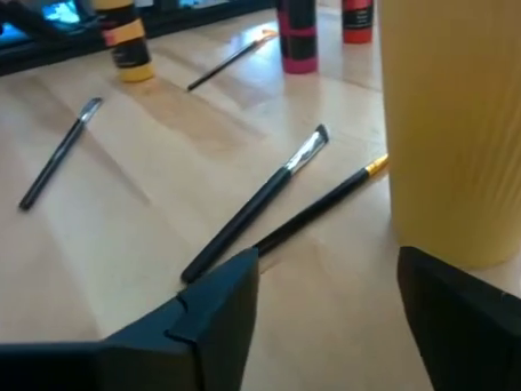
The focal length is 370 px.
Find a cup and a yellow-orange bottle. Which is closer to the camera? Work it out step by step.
Cup: at (505, 69), depth ≈ 9.1 cm
Yellow-orange bottle: at (119, 22), depth ≈ 31.5 cm
Compare the depths: 9.1 < 31.5
Answer: cup
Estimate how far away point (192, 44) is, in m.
0.438
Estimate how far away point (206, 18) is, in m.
0.510
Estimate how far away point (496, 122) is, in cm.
10.1
